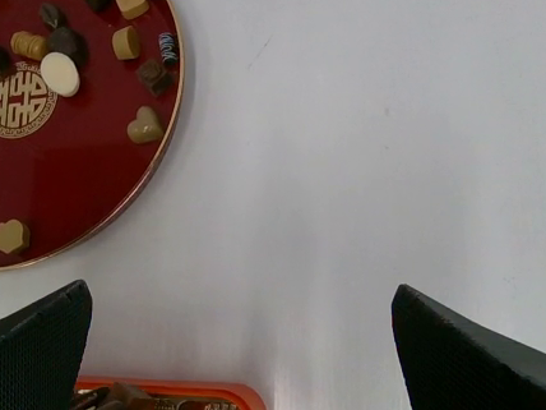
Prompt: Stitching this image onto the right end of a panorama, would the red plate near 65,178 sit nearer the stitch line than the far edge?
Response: Yes

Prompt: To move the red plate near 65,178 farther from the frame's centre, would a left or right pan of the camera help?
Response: Right

